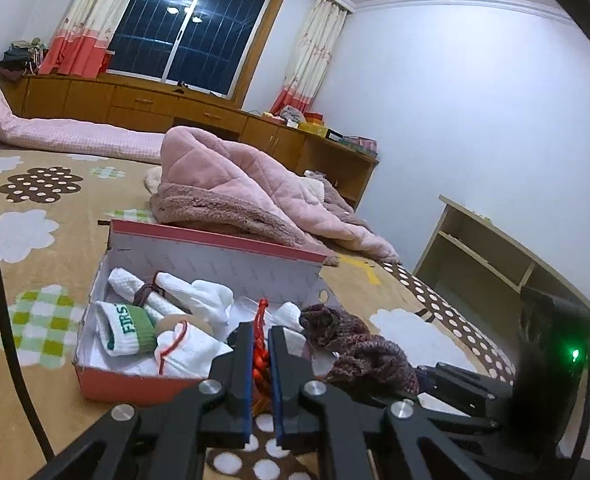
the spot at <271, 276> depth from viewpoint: 0.36 meters
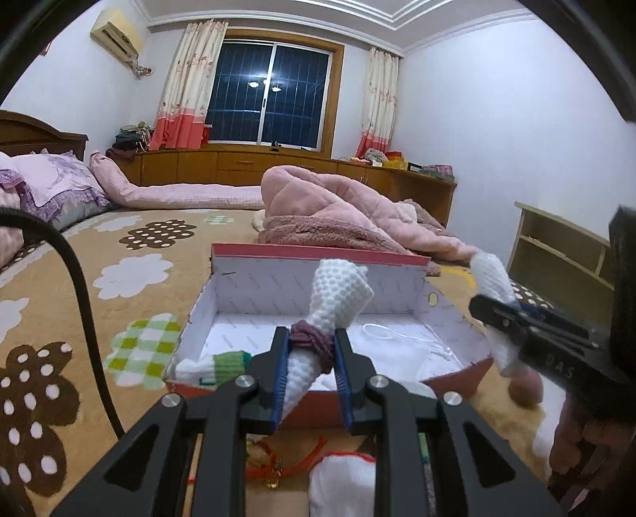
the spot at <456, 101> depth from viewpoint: 1.45 meters
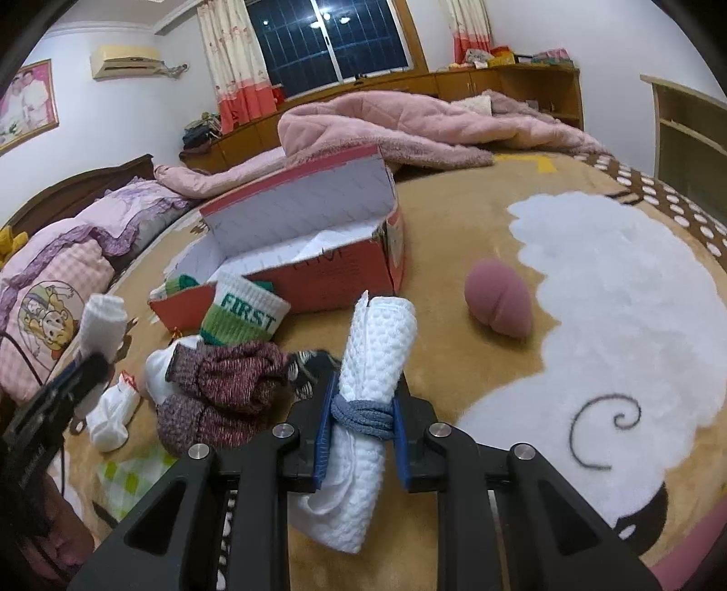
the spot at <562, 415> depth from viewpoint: 0.11 meters
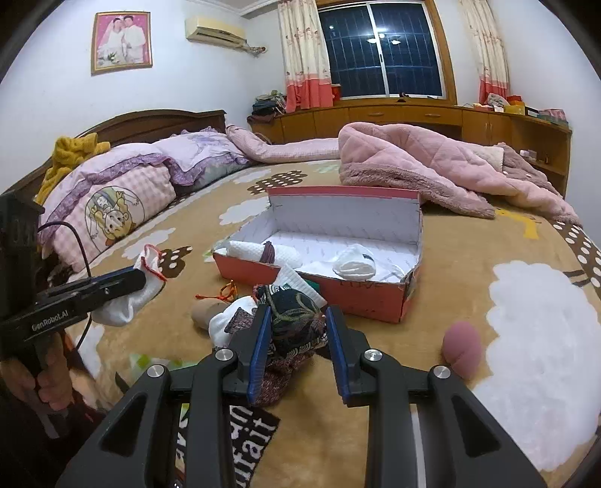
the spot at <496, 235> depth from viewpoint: 0.30 meters
